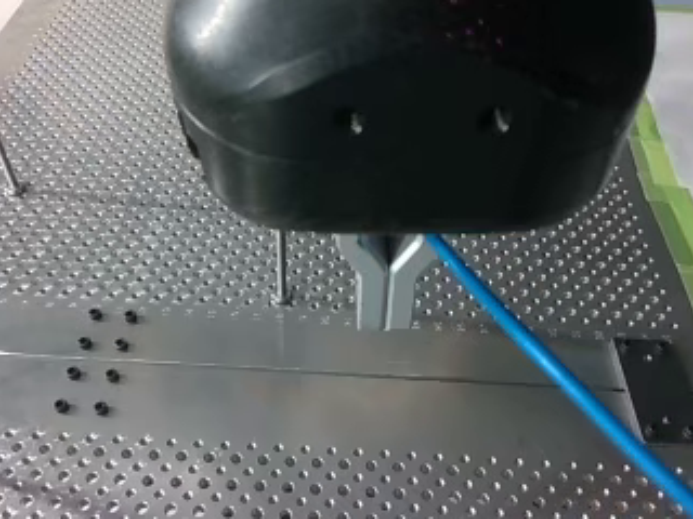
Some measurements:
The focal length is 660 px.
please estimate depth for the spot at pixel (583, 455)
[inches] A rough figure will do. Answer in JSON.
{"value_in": 20}
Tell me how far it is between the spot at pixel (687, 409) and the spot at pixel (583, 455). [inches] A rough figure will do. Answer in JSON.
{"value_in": 4}
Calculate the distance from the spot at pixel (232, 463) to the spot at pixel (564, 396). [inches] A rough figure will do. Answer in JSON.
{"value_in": 11}
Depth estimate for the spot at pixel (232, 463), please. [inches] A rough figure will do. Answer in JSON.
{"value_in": 19}
